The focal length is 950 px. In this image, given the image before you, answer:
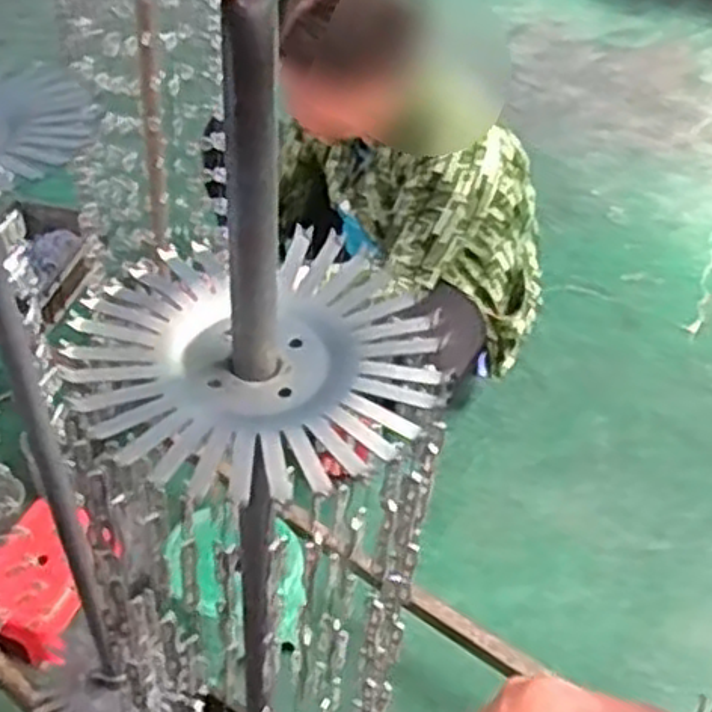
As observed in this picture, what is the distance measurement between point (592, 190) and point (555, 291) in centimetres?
42.0

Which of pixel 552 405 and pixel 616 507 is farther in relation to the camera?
pixel 552 405

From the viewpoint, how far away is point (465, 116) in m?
1.549

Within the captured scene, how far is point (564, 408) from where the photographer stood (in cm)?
195.7

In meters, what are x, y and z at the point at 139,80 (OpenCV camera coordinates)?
(-0.266, -0.338, 1.152)

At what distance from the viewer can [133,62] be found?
115.7 cm

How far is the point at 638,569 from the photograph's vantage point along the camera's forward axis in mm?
1658

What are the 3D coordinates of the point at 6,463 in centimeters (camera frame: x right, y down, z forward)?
(-36.7, 11.3, 96.9)

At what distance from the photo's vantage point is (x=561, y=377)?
1.978 meters

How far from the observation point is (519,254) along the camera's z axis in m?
1.737

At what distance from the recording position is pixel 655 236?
8.187 ft

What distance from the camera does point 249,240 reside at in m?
0.466

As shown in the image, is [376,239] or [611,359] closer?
[376,239]

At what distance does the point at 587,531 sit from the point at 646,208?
1104 mm

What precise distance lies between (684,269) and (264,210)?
6.929 feet

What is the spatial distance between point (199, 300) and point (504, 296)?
1.255 metres

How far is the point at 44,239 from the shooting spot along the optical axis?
2259 millimetres

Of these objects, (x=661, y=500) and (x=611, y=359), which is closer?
(x=661, y=500)

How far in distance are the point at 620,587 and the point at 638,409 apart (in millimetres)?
591

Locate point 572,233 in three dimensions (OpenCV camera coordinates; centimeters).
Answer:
(55.0, -31.6, 253.6)

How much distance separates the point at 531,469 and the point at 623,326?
1.713 ft

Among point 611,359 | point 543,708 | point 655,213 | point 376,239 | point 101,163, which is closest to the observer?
point 543,708

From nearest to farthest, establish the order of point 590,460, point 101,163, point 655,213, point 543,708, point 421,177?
1. point 543,708
2. point 101,163
3. point 421,177
4. point 590,460
5. point 655,213
